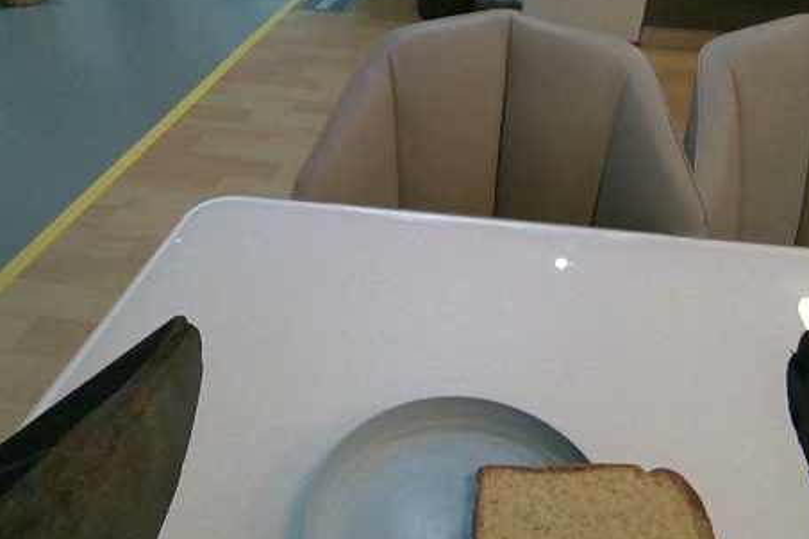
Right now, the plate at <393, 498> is 0.415 m from the gripper tips.
